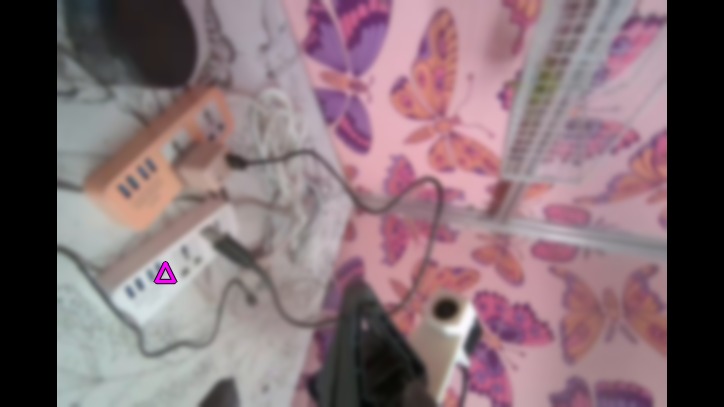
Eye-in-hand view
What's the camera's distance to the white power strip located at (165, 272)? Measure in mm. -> 287 millimetres
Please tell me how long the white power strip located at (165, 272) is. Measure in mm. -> 154 millimetres
